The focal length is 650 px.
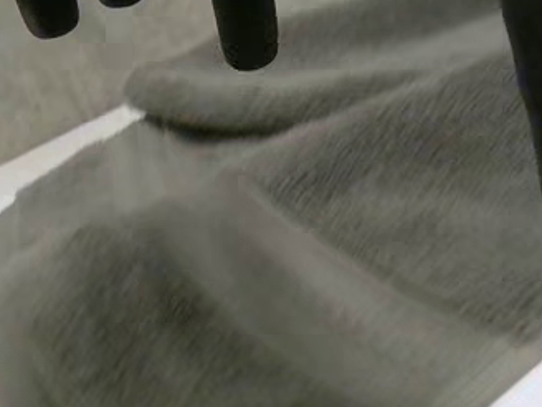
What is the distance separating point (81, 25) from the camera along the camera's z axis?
2.210 feet

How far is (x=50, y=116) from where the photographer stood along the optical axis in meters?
0.667

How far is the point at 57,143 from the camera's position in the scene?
0.654 meters

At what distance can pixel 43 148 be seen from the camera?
25.79 inches
